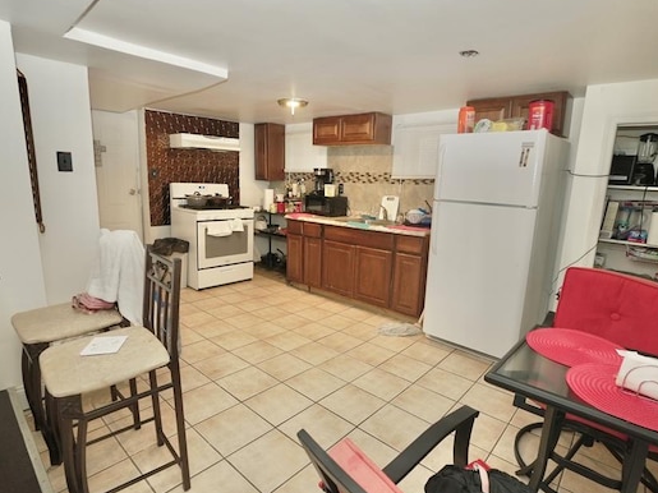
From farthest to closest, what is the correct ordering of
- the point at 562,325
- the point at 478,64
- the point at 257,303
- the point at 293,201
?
1. the point at 293,201
2. the point at 257,303
3. the point at 478,64
4. the point at 562,325

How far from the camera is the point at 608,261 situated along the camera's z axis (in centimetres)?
298

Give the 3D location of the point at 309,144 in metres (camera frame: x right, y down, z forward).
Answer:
(-0.25, -1.38, 5.07)

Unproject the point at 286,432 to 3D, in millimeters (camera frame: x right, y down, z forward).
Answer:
(-231, 1035, 2046)

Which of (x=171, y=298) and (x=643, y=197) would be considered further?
(x=643, y=197)

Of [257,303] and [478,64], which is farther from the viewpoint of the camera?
[257,303]

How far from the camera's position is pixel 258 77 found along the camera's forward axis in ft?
9.42

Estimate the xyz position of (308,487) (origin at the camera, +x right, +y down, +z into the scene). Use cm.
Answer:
(-9, 111, 168)

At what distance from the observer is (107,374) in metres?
1.35

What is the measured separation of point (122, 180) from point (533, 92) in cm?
432

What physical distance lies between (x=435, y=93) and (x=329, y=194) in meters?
1.93

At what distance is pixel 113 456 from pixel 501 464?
1.95m

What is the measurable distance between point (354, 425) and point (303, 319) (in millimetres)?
1621

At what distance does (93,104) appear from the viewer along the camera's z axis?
12.6 feet

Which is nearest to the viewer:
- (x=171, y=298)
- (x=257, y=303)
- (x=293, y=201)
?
(x=171, y=298)

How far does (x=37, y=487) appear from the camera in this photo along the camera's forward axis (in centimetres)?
157

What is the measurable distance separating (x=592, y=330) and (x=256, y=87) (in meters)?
2.98

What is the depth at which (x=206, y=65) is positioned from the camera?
2.60 m

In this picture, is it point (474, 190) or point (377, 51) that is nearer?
point (377, 51)

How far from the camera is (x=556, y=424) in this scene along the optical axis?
59.9 inches

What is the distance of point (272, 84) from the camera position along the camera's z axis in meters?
3.08

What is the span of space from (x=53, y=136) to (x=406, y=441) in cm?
286

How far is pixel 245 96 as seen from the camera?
3.57 meters
